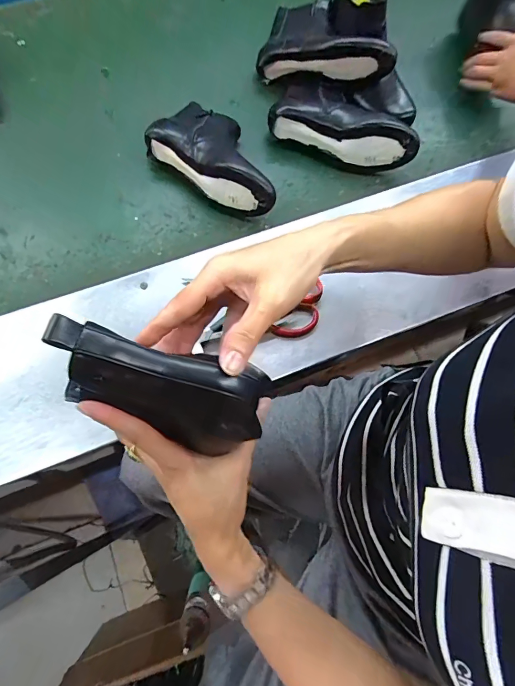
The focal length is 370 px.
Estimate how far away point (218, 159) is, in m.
0.593
